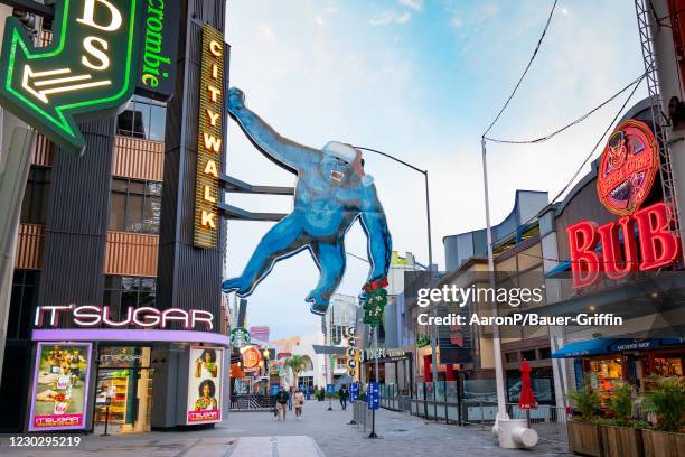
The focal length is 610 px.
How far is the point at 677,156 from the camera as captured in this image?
1325cm

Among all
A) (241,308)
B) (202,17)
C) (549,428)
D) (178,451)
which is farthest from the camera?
(241,308)

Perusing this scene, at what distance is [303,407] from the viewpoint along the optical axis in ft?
163

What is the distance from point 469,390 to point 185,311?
63.3 ft

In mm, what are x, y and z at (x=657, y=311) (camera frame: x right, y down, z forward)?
(11428, 3024, 22016)

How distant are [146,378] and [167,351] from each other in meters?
1.73

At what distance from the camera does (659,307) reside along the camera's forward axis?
21500 mm

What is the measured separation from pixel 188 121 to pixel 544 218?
1794 cm

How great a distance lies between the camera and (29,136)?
6.09 metres

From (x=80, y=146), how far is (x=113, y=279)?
2157cm

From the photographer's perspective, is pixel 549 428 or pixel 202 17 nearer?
pixel 549 428

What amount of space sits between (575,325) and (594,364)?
183 centimetres

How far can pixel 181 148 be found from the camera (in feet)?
88.5

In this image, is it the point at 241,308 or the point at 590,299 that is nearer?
the point at 590,299

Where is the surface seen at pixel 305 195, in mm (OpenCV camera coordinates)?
(-1636, -1441, 26484)

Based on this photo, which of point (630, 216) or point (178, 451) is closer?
point (178, 451)

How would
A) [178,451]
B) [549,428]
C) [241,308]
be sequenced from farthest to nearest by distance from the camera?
[241,308] → [549,428] → [178,451]

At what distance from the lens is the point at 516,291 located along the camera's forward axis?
1361 inches

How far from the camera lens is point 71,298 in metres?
24.6

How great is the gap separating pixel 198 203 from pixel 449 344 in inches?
954

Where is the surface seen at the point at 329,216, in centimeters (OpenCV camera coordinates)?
(-56, -51, 2628)

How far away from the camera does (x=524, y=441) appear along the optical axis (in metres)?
17.1

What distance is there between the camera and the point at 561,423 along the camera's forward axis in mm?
19422
